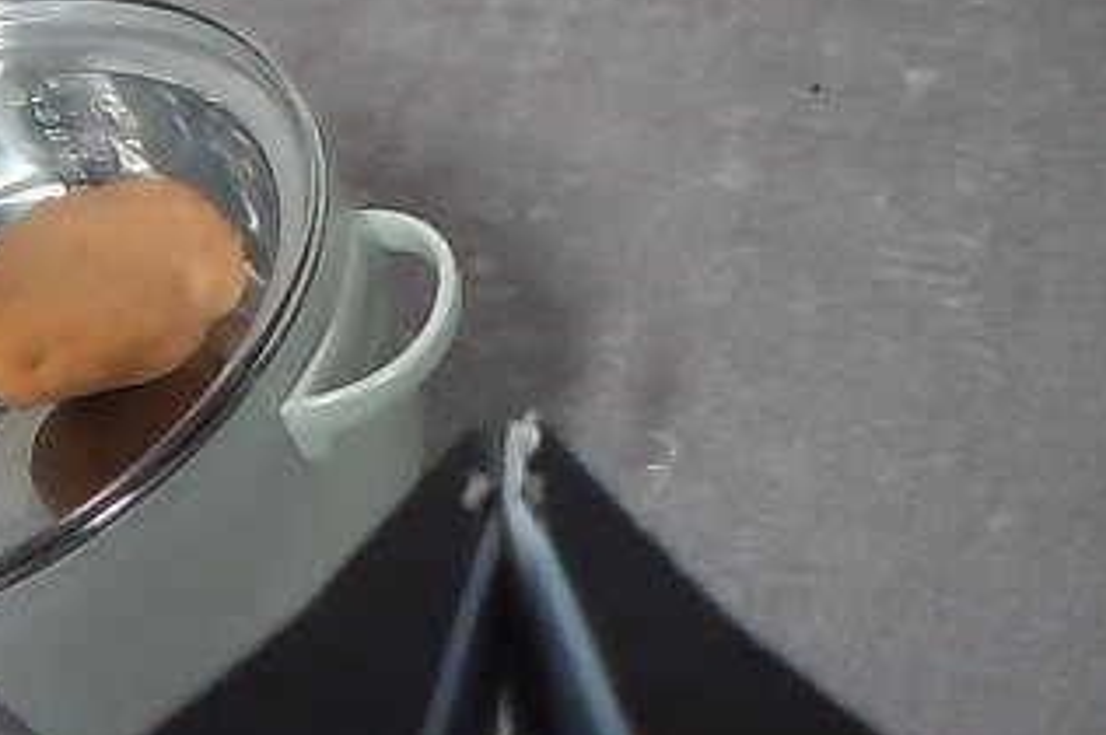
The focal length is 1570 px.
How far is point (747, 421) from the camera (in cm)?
51.0
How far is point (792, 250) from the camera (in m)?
0.56
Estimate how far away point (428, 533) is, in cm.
10.7
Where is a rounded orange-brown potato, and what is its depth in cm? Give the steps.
Pixel: (103, 288)
Edges: (73, 194), (113, 386)
Size in pixels = √((113 - 73)² + (386 - 194)²) = 196 px
True size ≈ 6.0 cm
Depth = focal length · true size / size in pixels = 1570 · 6.0 / 196 = 48.1 cm
